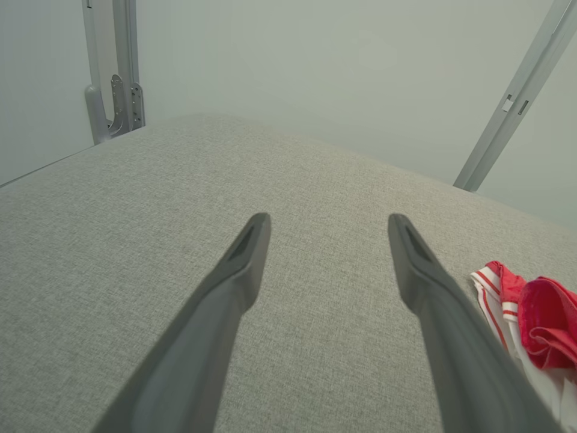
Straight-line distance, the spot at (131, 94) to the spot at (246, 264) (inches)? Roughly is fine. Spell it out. forty inches
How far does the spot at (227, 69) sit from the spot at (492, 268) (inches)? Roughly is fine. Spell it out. thirty-one inches
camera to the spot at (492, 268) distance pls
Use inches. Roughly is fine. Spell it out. ten inches
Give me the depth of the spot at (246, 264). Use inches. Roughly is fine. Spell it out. three inches
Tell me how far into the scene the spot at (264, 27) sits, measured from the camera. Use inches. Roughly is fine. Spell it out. twenty-eight inches
